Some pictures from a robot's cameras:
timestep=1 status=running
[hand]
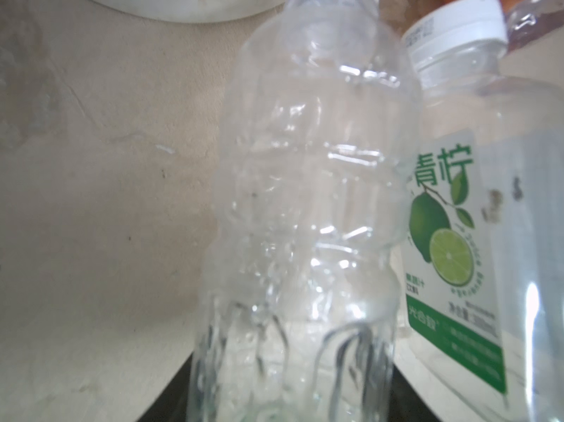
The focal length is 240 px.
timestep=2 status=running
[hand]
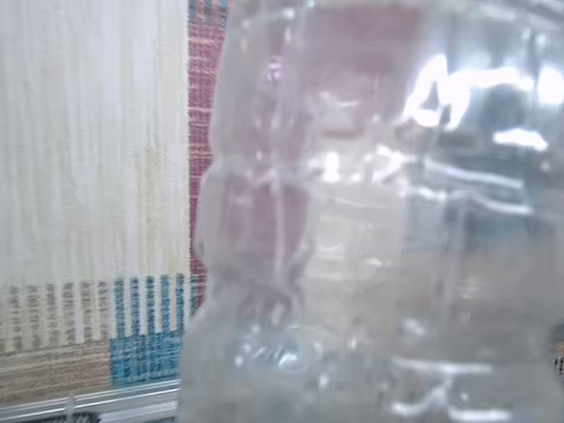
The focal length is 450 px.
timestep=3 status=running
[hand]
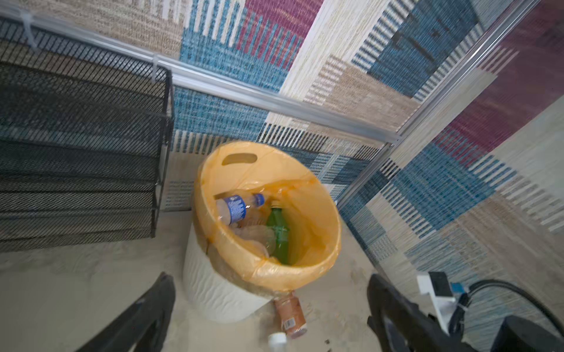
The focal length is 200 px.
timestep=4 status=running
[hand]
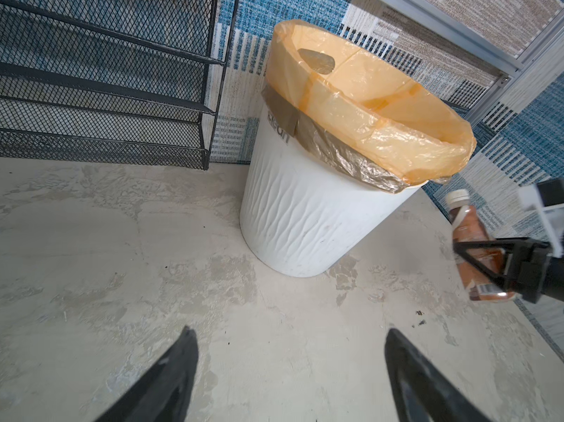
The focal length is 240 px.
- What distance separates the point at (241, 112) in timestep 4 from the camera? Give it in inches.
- Around 19.7 inches.
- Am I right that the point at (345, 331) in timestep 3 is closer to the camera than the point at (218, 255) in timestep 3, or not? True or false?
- False.
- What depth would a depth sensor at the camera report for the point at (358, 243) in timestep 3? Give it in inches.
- Around 32.2 inches.
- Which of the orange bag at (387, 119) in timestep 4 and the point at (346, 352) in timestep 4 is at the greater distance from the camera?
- The point at (346, 352) in timestep 4.
